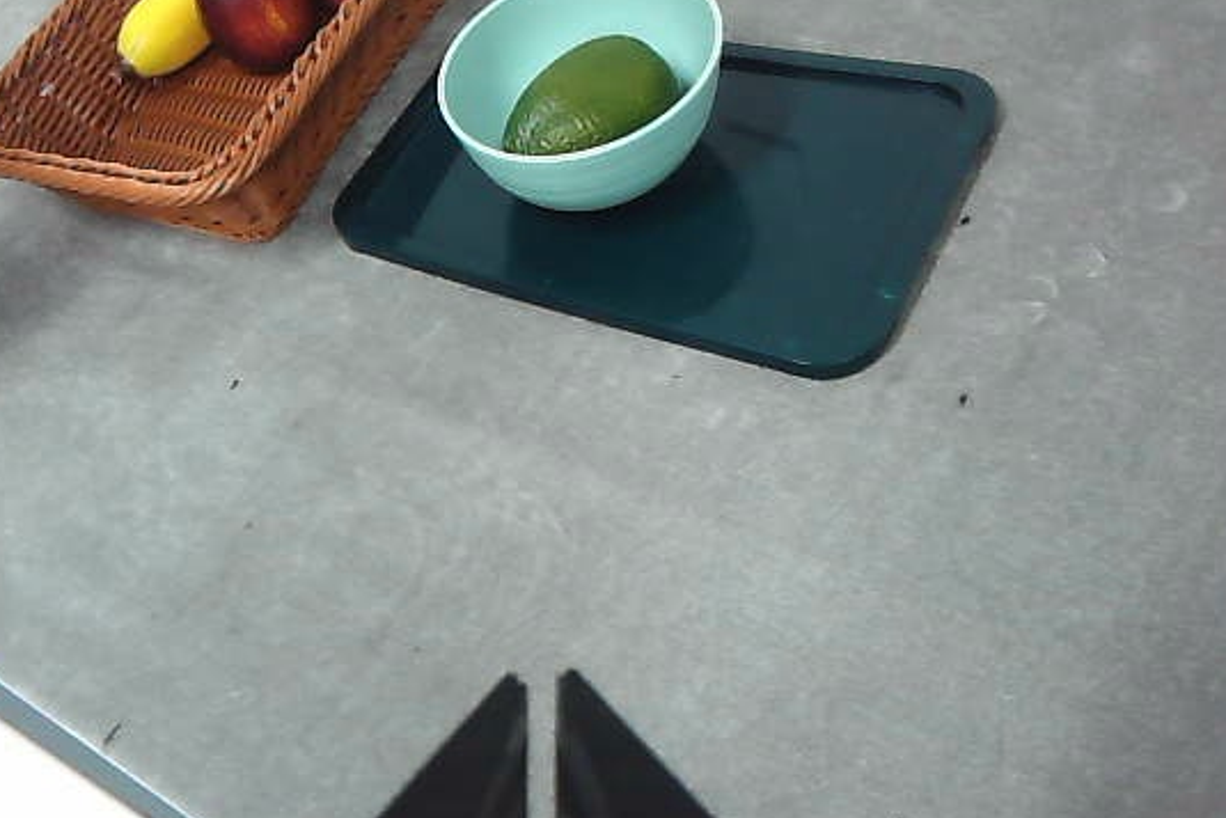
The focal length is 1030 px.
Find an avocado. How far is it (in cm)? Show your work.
Position in the image: (592, 95)
Opposite edges: (502, 140), (662, 60)
Apparent size = √((662 - 502)² + (140 - 60)²) = 179 px
Real size ≈ 7.4 cm
Depth = focal length · real size / apparent size = 1030 · 7.4 / 179 = 42.6 cm
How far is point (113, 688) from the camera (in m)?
0.389
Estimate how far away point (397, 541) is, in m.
0.392
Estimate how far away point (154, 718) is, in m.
0.378
